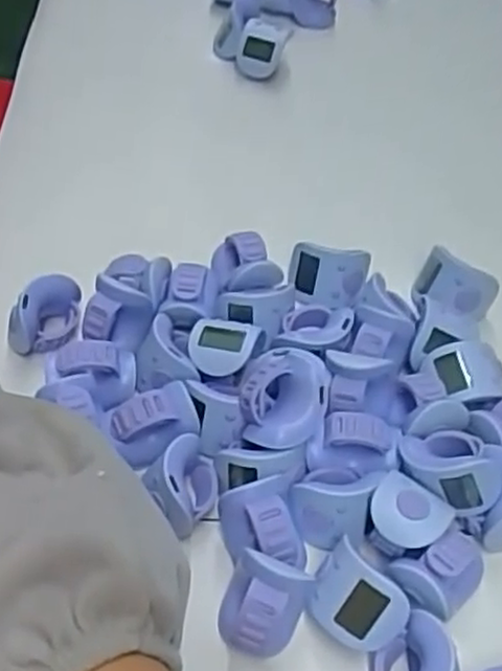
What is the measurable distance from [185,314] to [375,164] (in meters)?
0.436

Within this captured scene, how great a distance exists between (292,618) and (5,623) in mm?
130

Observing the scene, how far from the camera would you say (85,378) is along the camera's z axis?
0.328 meters

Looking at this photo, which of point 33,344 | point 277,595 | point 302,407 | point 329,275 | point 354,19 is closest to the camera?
point 277,595

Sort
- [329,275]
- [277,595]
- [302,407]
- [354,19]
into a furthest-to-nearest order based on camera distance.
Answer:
[354,19], [329,275], [302,407], [277,595]

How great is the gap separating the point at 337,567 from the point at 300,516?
1.29 inches

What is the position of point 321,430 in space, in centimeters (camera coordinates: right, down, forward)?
(3.0, 4.2, 32.7)

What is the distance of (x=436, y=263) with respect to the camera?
0.405 metres

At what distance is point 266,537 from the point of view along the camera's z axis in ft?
0.939

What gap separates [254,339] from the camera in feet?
1.169

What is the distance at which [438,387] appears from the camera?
341 mm

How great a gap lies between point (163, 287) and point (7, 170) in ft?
1.590

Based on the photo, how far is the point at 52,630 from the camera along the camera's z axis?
194 millimetres

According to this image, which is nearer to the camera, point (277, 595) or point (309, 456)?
point (277, 595)

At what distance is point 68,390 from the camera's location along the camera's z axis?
32.1 cm

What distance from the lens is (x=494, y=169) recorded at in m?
0.738

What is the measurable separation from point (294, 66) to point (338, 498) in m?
0.436

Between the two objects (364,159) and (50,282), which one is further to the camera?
(364,159)

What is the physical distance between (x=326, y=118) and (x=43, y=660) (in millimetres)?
588

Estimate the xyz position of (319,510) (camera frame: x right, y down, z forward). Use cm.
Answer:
(2.8, 7.2, 30.5)

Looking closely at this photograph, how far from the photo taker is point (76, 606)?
0.650ft

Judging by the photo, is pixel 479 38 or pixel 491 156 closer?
pixel 479 38

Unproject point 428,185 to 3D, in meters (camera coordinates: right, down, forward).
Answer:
(0.165, -0.137, 0.755)
